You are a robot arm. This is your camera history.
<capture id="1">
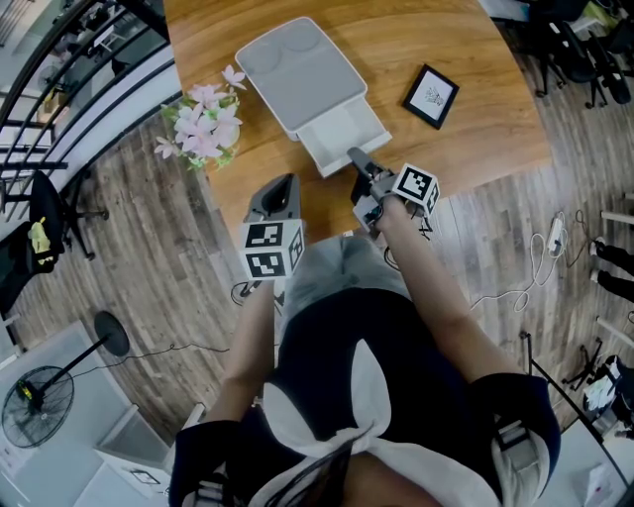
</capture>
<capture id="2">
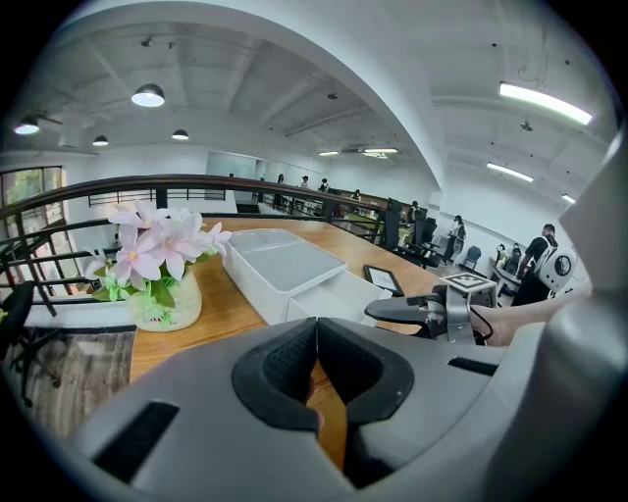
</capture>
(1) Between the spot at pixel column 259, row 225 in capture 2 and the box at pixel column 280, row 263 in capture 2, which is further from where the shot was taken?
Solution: The spot at pixel column 259, row 225 in capture 2
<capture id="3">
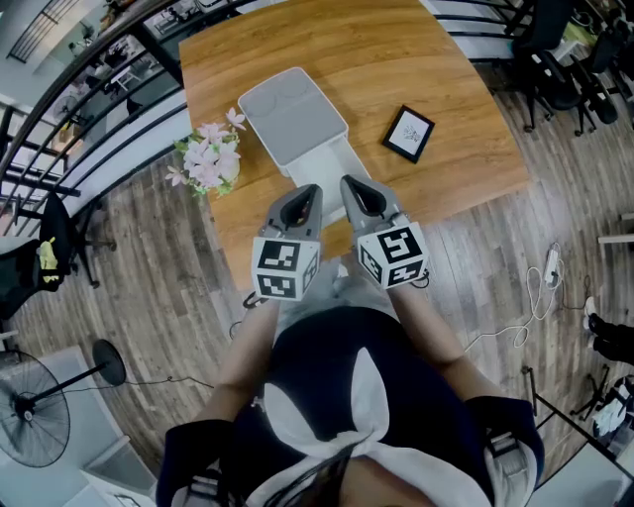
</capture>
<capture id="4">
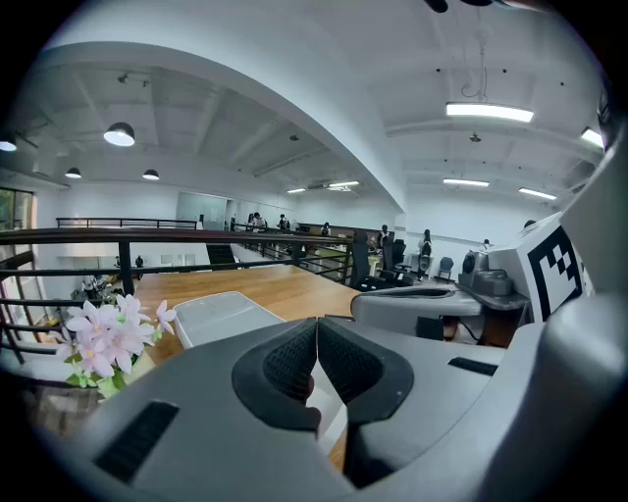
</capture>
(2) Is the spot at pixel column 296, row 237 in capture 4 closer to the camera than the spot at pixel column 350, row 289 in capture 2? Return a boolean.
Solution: False
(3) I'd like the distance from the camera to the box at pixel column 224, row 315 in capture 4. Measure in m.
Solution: About 0.31 m
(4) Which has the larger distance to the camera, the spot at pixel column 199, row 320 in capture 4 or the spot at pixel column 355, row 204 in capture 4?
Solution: The spot at pixel column 355, row 204 in capture 4
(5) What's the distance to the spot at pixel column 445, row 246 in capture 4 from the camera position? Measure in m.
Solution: About 4.29 m
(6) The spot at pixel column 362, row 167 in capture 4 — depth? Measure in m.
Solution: About 2.15 m
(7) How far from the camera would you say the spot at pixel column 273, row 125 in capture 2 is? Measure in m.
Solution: About 4.39 m
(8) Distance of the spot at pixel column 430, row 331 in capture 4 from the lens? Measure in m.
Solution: About 0.07 m
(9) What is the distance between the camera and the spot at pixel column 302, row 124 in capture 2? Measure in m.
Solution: About 4.17 m
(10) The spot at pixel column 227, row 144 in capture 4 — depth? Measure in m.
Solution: About 3.43 m
